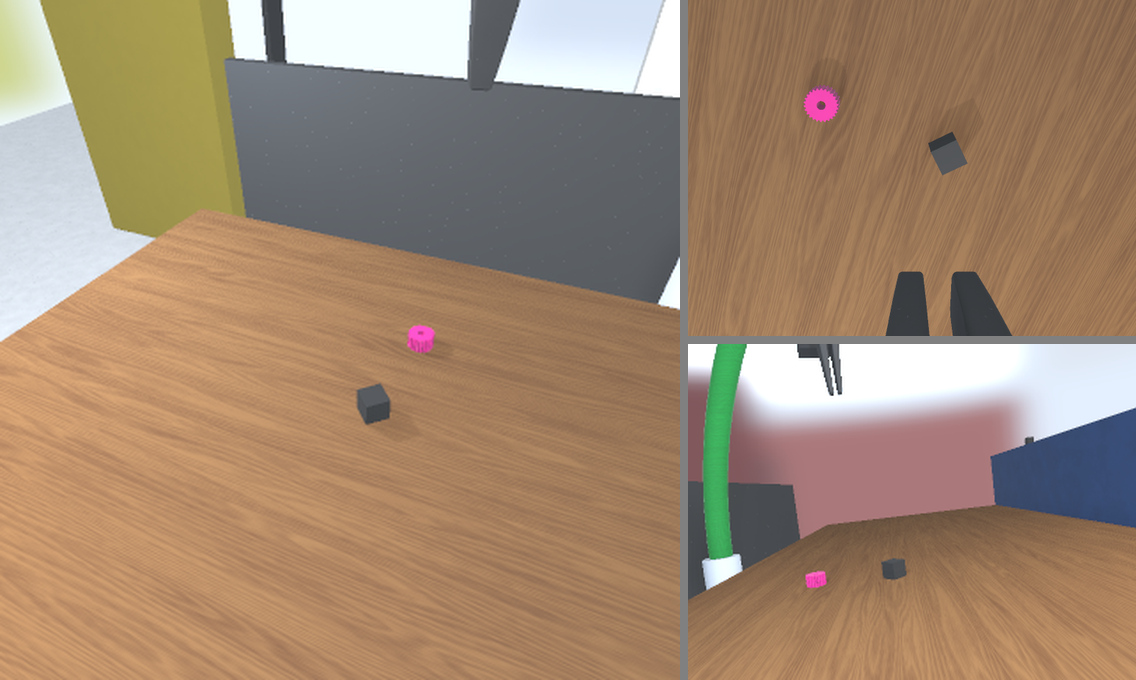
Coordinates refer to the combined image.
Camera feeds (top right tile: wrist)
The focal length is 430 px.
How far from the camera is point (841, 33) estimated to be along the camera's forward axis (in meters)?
0.405

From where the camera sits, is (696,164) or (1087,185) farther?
(1087,185)

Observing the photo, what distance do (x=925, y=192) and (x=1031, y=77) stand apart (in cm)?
16.5

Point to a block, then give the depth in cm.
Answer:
(948,153), 42.6 cm

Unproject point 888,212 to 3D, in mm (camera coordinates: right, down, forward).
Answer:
(-27, 50, 478)

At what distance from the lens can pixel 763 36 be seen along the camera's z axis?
0.402 meters

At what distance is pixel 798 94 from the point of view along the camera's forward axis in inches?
16.69

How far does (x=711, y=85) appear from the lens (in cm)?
41.6

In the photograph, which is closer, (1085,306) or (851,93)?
(851,93)

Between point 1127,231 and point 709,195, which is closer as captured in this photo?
point 709,195

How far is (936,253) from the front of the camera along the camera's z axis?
1.646 feet

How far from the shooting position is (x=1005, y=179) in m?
0.471

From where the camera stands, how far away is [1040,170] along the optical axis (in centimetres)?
46.9

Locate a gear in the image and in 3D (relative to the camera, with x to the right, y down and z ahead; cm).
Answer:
(819, 108), at (-9.0, -5.8, 41.3)

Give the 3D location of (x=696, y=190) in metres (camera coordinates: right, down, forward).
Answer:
(-0.230, 0.024, 0.456)

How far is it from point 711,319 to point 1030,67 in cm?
46.9

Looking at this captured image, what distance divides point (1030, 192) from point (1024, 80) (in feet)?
0.414

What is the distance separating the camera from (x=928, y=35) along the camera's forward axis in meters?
0.410

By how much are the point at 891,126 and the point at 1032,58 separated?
15.8cm
